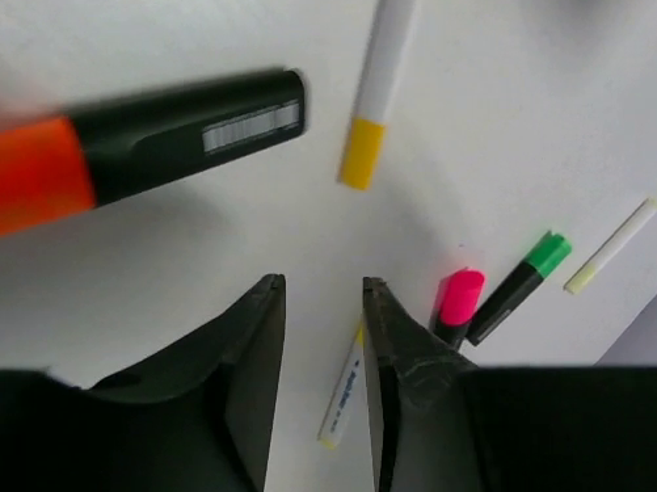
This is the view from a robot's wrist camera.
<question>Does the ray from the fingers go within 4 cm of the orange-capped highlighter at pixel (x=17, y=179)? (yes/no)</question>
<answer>no</answer>
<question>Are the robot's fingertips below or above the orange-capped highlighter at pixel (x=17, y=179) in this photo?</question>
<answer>The robot's fingertips appear below the orange-capped highlighter at pixel (x=17, y=179) in the photo.</answer>
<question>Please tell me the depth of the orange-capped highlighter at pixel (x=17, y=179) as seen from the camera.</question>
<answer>12.5 cm, roughly.</answer>
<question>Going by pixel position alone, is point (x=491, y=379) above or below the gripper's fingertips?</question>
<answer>Point (x=491, y=379) appears below the gripper's fingertips in the photo.</answer>
